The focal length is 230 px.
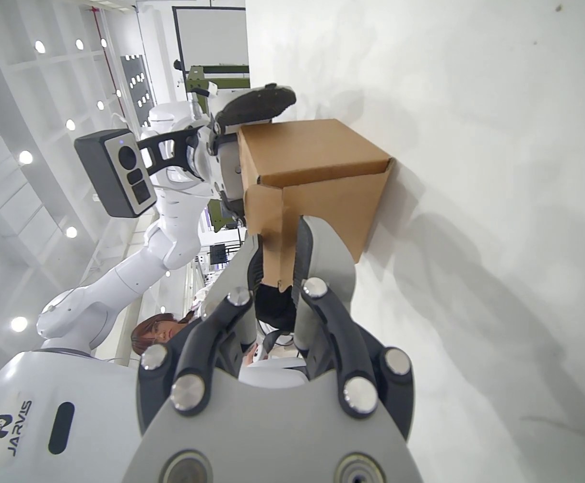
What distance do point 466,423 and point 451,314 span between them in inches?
2.36

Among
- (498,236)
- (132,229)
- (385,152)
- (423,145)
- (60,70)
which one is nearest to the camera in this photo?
(498,236)

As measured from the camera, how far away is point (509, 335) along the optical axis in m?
0.088

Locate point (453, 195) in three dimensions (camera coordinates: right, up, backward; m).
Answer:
(0.072, 0.021, -0.102)

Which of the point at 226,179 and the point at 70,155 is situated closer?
the point at 226,179

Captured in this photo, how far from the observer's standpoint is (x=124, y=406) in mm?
359

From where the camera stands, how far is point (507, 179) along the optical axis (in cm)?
7.9

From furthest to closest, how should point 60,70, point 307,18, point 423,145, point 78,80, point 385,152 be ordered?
point 78,80 → point 60,70 → point 307,18 → point 385,152 → point 423,145

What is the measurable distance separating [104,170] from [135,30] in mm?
7325

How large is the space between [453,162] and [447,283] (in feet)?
0.192

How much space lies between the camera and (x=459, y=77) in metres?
0.086

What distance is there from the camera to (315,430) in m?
0.053

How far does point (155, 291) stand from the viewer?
16.683ft

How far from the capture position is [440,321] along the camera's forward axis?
0.405 ft

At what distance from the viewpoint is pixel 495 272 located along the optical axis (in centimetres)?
9.0

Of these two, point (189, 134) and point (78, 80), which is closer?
point (189, 134)

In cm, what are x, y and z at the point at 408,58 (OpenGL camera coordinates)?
(5.8, 9.1, -10.7)

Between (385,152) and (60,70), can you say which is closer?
(385,152)

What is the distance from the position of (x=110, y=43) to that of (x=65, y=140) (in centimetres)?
269.8

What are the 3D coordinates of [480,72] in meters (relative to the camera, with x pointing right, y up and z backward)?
(0.070, 0.063, -0.078)

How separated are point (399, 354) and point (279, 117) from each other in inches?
13.77

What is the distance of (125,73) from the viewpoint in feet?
16.535

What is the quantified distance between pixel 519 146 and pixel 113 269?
2.201 ft
